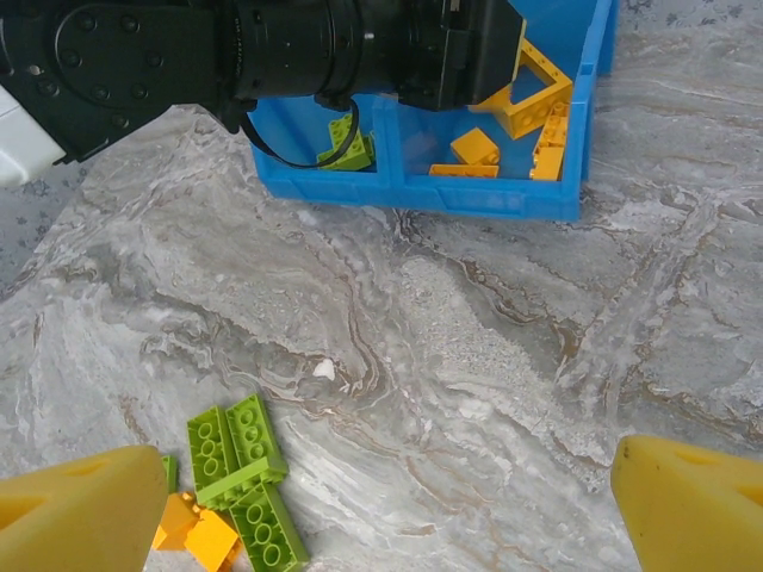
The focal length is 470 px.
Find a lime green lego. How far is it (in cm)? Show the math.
Location: (264, 523)
Edges: (245, 544), (291, 522)
Apparent size = √((291 - 245)² + (544 - 522)²) = 51 px
True size ≈ 3.7 cm
Depth = focal length × true size / apparent size = 470 × 3.7 / 51 = 34.1 cm
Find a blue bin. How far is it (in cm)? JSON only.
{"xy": [574, 30], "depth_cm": 45.6}
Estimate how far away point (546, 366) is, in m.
0.34
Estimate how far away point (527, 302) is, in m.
0.37
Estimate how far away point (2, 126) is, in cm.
16.8
